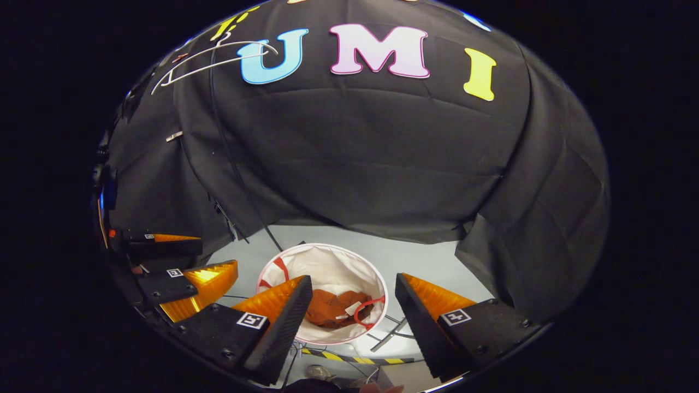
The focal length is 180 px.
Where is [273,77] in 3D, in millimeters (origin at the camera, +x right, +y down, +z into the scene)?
(-286, -523, 449)

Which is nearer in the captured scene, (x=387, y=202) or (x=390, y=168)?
(x=390, y=168)

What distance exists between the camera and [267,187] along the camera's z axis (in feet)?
2.98

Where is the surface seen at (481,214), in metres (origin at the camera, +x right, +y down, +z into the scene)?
(0.870, 0.104, 0.925)

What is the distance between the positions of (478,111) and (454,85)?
0.548 ft

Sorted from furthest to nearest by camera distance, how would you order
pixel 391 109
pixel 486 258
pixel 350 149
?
pixel 486 258 > pixel 350 149 > pixel 391 109

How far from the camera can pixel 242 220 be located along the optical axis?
1003mm

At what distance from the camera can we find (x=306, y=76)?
463 millimetres

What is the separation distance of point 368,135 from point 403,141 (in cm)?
14.6

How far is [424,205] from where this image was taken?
0.92m

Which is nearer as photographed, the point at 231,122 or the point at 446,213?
the point at 231,122

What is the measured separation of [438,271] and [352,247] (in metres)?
0.63

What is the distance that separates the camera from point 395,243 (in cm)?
111.6

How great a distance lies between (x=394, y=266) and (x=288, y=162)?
916 millimetres

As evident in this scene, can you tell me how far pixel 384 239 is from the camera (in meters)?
1.13

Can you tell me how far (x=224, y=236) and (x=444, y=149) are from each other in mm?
1486

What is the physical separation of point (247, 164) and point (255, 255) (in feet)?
2.39

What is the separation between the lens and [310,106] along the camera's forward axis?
553mm

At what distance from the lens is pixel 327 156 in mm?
723

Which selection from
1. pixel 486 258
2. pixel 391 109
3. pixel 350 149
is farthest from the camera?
pixel 486 258

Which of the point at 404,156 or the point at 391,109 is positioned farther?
the point at 404,156

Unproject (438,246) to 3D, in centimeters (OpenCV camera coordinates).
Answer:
(63.9, 37.7, 111.4)

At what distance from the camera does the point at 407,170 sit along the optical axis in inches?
29.75
